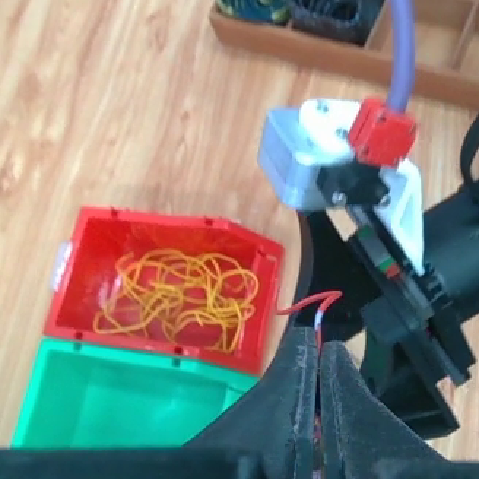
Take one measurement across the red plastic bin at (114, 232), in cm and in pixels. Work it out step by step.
Physical size ≈ 18.5 cm
Edge pixels: (65, 264), (275, 303)
Apparent size = √((275 - 65)² + (303 - 264)²) = 214 px
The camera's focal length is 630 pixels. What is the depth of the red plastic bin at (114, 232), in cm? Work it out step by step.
Distance from the camera = focal length × physical size / apparent size = 630 × 18.5 / 214 = 54.5 cm
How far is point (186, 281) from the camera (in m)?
0.598
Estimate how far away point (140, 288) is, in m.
0.598
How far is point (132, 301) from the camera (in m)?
0.597
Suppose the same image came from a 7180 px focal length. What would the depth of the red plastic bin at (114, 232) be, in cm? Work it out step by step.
Distance from the camera = focal length × physical size / apparent size = 7180 × 18.5 / 214 = 620.7 cm
